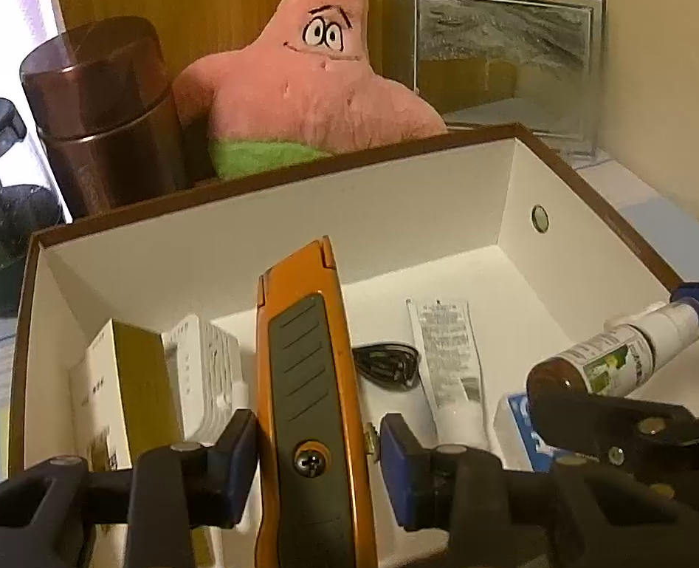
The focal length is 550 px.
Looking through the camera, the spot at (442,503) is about 0.10 metres away.
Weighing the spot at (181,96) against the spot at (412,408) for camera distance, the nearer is the spot at (412,408).
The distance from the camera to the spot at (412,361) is 0.35 metres.
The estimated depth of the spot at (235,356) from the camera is 0.33 metres.
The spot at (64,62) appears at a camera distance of 0.32 metres.
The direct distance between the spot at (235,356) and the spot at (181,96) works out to 0.24 metres.
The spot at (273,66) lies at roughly 0.41 metres from the camera.
